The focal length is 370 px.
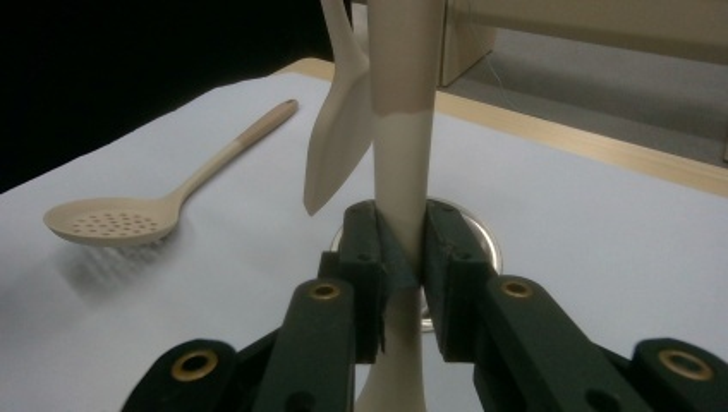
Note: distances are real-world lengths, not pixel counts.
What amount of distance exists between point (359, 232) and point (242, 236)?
11.42 inches

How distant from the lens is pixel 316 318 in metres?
0.063

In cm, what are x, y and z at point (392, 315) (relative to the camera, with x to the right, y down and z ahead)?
(0.8, 3.0, 10.1)

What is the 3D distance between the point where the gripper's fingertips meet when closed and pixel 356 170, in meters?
0.306

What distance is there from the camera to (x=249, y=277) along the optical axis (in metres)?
0.322

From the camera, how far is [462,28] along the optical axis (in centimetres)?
172.0

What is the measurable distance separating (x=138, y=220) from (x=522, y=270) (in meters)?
0.351

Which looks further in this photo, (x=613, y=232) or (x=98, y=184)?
(x=98, y=184)

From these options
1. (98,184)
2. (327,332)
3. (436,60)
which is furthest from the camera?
(98,184)

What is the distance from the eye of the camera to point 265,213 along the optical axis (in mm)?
374

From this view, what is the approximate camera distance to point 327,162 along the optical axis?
22.8cm

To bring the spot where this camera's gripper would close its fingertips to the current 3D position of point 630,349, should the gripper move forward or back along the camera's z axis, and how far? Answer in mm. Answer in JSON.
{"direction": "forward", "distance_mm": 145}

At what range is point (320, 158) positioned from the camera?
0.222 metres

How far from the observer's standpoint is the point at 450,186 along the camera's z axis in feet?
1.271

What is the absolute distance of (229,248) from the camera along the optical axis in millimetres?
345

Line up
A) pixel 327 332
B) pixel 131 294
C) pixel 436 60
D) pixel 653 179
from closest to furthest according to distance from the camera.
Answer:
pixel 327 332, pixel 436 60, pixel 131 294, pixel 653 179

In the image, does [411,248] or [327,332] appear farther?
[411,248]

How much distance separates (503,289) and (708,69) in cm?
245.5

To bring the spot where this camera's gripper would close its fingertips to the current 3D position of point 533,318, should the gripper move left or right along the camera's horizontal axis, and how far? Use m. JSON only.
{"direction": "right", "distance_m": 0.020}

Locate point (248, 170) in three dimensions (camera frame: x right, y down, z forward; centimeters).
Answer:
(-13.1, -4.0, 42.4)

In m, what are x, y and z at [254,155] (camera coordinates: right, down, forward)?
(-0.129, -0.060, 0.445)

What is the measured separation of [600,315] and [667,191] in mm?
177

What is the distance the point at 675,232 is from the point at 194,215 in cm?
44.9

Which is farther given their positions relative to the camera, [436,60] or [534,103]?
[534,103]

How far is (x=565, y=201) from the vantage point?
14.24 inches

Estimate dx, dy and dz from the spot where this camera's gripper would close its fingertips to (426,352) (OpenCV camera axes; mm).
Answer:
(37, 99, 154)

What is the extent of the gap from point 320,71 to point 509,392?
616mm
